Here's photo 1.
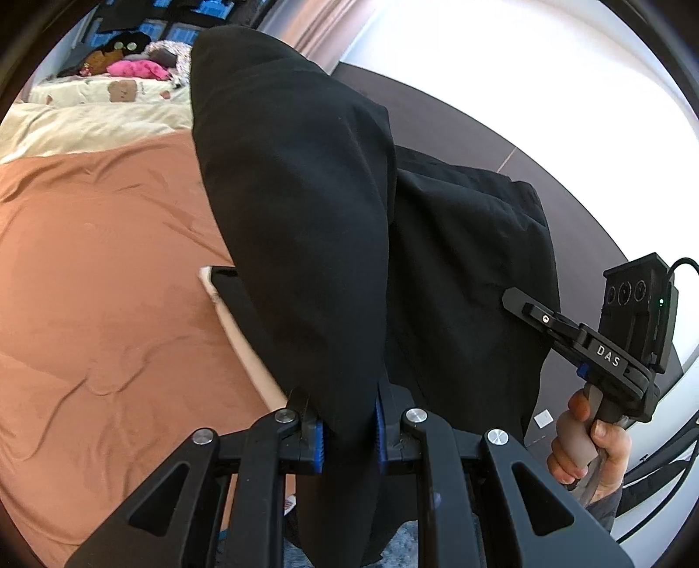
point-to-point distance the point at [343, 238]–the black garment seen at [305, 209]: 0.6 inches
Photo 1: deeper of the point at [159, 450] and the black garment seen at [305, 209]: the point at [159, 450]
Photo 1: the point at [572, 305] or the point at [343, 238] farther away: the point at [572, 305]
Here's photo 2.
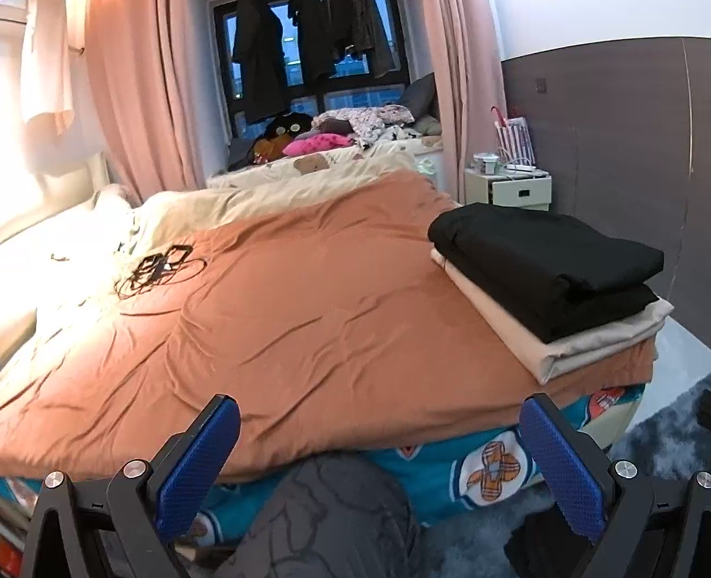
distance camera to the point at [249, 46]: 64.9 inches
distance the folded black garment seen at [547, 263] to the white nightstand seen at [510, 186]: 53.9 inches
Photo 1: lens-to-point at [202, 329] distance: 15.8 inches
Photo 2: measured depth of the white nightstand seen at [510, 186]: 60.6 inches
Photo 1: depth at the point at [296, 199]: 3.0 inches
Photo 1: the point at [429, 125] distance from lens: 43.7 inches
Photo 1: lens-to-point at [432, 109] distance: 42.4 inches
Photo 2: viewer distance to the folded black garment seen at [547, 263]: 15.0 inches
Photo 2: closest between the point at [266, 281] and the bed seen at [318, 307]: the bed seen at [318, 307]
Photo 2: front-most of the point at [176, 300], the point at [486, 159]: the point at [176, 300]
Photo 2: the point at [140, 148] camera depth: 62.0 inches
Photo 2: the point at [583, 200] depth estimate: 54.5 inches
